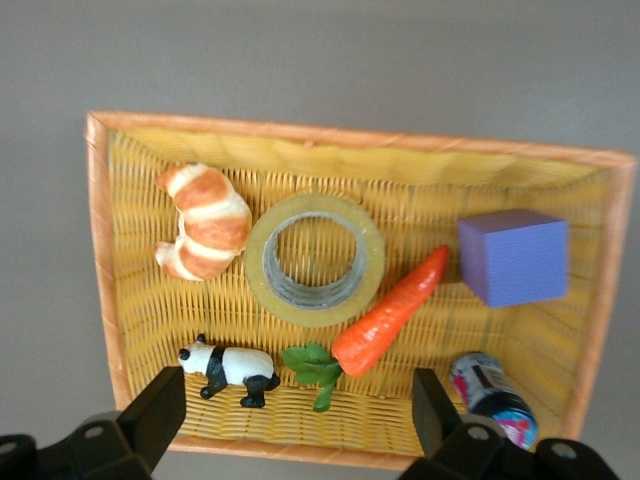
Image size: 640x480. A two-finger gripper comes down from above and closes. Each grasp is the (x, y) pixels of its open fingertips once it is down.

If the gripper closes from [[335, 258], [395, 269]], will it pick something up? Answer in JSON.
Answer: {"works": true}

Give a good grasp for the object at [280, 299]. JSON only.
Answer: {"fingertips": [[340, 258], [390, 266]]}

